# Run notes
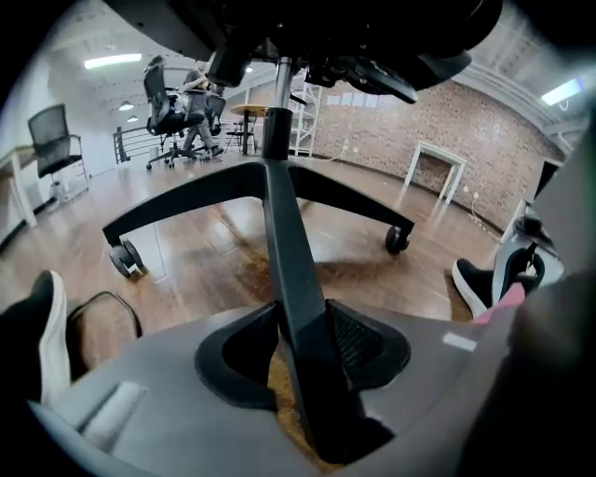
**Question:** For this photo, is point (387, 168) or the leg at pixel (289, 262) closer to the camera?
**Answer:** the leg at pixel (289, 262)

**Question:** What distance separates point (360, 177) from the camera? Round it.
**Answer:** 148 cm

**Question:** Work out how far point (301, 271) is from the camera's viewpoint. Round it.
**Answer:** 10 cm

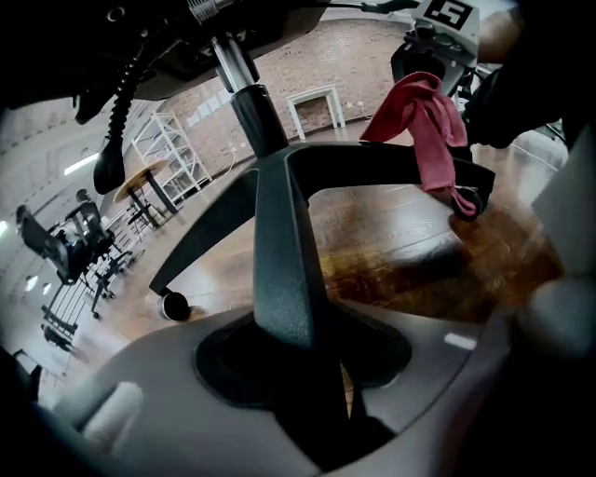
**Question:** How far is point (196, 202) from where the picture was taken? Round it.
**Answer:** 142 cm

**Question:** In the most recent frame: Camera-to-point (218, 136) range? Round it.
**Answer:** 244 cm

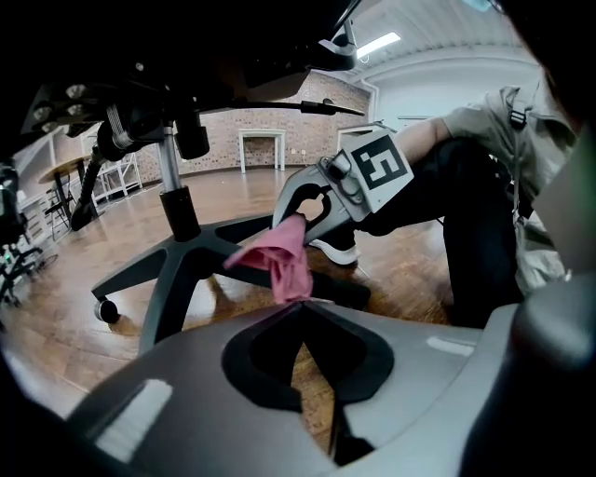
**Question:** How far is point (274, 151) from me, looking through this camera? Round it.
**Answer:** 284 cm

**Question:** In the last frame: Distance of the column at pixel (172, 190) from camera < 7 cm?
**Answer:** no

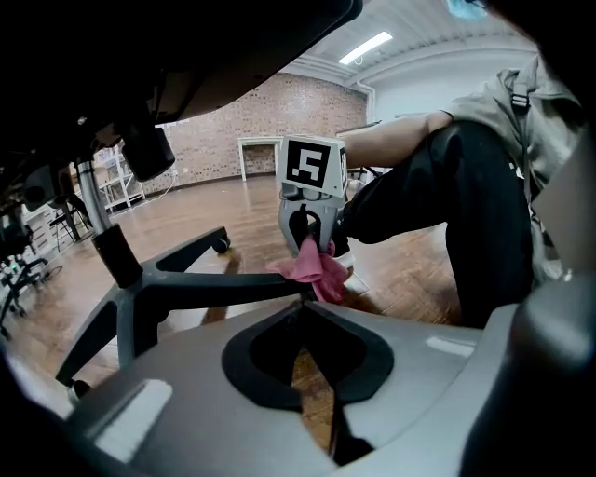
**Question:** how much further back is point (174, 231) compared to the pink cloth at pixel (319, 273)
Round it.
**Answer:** 47 cm

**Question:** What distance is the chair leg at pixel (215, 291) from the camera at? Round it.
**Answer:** 17 cm

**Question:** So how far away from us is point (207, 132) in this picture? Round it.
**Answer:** 217 cm

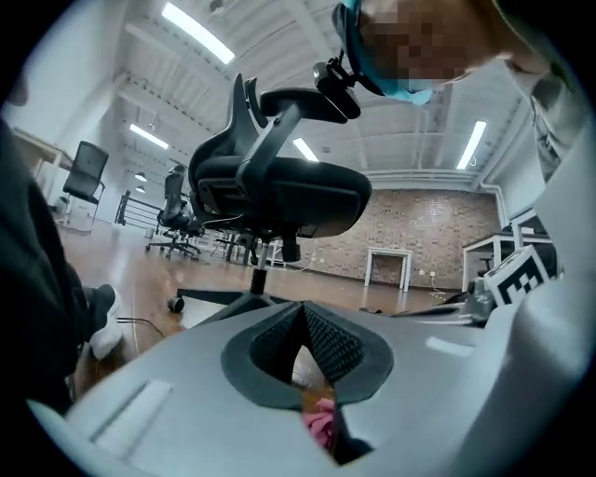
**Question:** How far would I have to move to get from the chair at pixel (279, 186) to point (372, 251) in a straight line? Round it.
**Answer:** 284 cm

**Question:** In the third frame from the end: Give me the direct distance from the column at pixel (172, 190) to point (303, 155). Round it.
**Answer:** 356 cm

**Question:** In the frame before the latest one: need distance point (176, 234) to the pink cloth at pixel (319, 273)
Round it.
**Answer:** 83 cm

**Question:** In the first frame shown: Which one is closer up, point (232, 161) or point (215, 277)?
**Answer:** point (215, 277)

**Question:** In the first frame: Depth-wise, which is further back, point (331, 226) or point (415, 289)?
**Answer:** point (331, 226)

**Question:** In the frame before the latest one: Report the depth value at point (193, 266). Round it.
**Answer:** 41 cm

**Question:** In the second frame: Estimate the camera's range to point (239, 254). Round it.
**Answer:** 32 cm

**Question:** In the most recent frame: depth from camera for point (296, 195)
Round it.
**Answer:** 31 cm

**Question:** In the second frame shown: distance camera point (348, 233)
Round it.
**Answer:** 26 cm

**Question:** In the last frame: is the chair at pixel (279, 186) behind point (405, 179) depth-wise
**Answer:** no

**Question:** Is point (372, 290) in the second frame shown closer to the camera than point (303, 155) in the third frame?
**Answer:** yes

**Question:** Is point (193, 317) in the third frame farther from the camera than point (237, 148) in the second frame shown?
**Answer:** no

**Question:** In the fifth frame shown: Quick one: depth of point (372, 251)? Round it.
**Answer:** 266 cm

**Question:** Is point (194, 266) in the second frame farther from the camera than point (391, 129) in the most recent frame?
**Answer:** no

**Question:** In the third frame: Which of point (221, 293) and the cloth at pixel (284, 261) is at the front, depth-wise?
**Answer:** the cloth at pixel (284, 261)

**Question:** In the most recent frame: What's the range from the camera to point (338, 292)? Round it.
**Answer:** 160 cm

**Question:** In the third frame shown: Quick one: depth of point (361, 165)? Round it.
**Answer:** 15 cm

